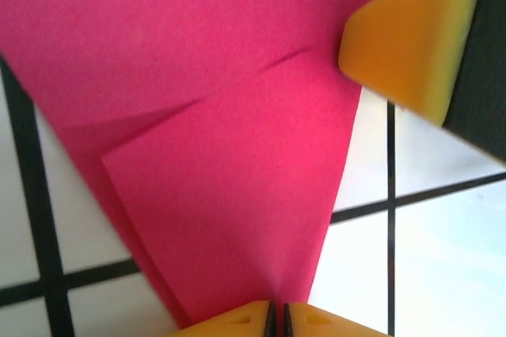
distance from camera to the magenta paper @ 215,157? 3.2 inches
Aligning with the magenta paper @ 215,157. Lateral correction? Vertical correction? 0.6 inches left, then 1.7 inches up
